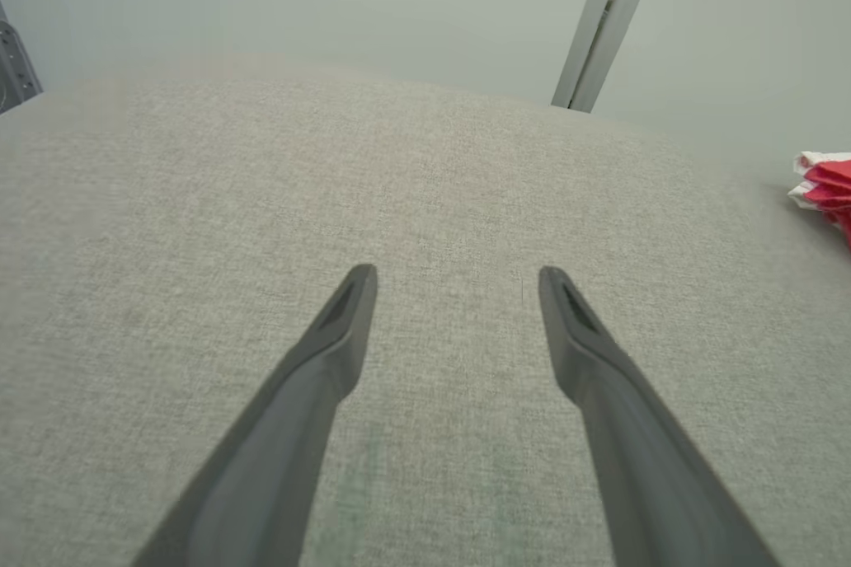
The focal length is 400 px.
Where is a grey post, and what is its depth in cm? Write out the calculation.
Location: (600, 39)
Edge pixels: (576, 28), (619, 47)
Apparent span = √((619 − 576)² + (47 − 28)²) = 47 px
Actual span ≈ 7.8 cm
Depth = focal length × actual span ÷ apparent span = 400 × 7.8 ÷ 47 = 66.4 cm
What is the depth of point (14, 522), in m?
0.111
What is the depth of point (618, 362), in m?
0.076
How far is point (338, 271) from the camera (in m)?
0.192
